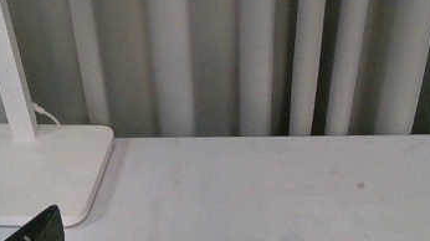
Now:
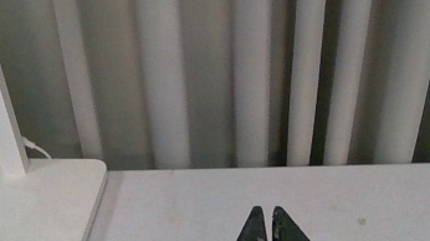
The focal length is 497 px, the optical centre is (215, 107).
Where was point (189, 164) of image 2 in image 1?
[194, 133]
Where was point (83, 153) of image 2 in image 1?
[91, 121]
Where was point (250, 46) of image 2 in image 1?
[254, 17]
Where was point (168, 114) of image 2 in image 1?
[174, 85]
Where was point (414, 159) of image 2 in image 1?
[413, 131]
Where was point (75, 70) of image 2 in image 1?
[84, 39]
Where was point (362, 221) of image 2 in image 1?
[361, 185]
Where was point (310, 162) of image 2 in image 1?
[311, 132]
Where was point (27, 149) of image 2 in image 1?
[37, 115]
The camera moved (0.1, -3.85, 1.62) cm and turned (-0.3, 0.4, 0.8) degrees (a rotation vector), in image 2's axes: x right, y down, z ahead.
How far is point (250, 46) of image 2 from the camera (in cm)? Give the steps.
In image 1: (254, 17)
Lens distortion: small
With the camera's turn undone = (254, 17) rotated by (0.3, -0.4, -0.8) degrees = (249, 14)
Disparity in y = 14 − 46 = -32 px
Pixels from centre = 14 − 107 = -93 px
Depth = (focal length × move down − pixels from centre × move ahead) / disparity = (497 × (-3.85) − (-93) × 1.62) / (-32) = (-1913.45 − (-150.66)) / (-32) = -1762.79 / (-32) = 55.1 cm
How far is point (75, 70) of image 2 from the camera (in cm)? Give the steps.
In image 1: (84, 39)
Lens distortion: small
With the camera's turn undone = (84, 39) rotated by (0.3, -0.4, -0.8) degrees = (79, 38)
Disparity in y = 38 − 70 = -32 px
Pixels from centre = 38 − 107 = -69 px
Depth = (focal length × move down − pixels from centre × move ahead) / disparity = (497 × (-3.85) − (-69) × 1.62) / (-32) = (-1913.45 − (-111.78)) / (-32) = -1801.67 / (-32) = 56.3 cm
